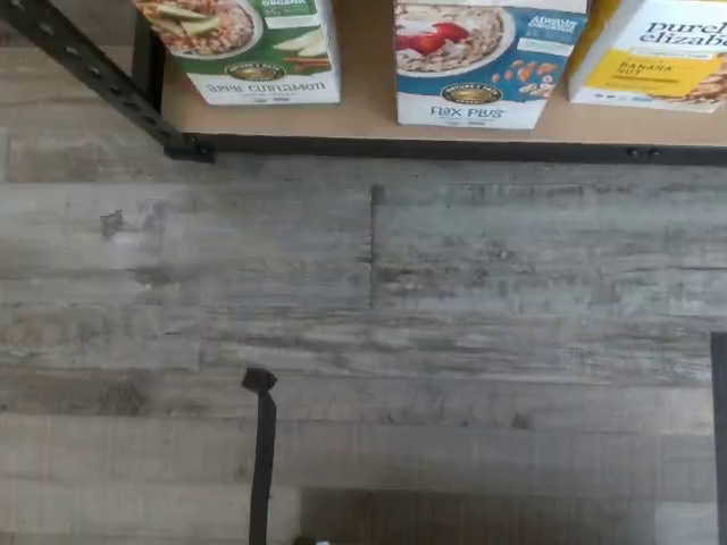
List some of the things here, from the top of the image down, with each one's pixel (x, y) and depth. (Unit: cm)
green oatmeal box: [235, 52], 53.5 cm
yellow cereal box: [644, 53], 51.7 cm
black metal shelf: [150, 55], 61.6 cm
blue oatmeal box: [492, 64], 51.1 cm
black tape strip: [260, 382], 71.2 cm

